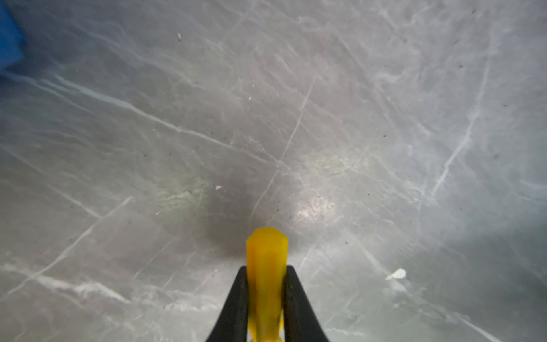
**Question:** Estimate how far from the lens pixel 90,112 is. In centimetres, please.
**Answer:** 9.3 cm.

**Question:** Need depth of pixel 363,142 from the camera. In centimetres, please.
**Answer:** 10.6 cm.

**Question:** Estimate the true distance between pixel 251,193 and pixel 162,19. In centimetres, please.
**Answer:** 8.8 cm.

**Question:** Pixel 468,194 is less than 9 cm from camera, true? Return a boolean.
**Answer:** False

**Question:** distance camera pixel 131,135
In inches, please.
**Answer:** 3.8 in.

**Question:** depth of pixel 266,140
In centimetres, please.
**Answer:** 10.2 cm.

